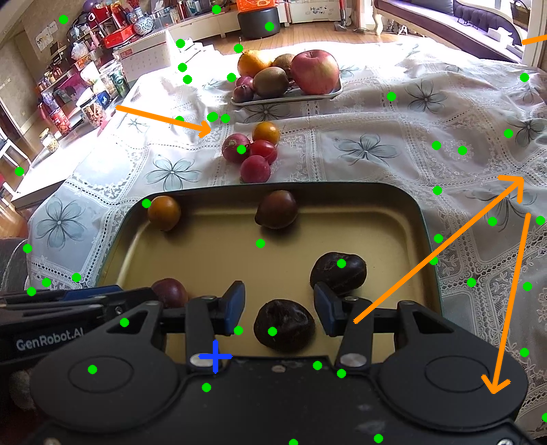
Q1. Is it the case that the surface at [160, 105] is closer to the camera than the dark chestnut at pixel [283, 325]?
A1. no

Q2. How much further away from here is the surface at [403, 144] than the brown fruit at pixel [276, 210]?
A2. 0.060 meters

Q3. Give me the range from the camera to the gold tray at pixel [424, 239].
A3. 0.186 meters

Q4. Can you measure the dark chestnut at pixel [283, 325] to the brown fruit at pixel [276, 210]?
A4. 0.107 meters

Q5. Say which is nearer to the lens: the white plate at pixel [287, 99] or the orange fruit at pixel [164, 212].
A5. the orange fruit

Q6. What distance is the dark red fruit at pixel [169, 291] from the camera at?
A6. 0.201 meters

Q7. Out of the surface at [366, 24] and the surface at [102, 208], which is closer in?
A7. the surface at [102, 208]

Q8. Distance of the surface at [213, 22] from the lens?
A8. 2.041 meters

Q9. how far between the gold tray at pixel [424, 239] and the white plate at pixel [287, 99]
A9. 0.304 meters

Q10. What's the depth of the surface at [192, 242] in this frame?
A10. 0.262 meters

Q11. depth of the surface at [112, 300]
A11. 0.120 meters

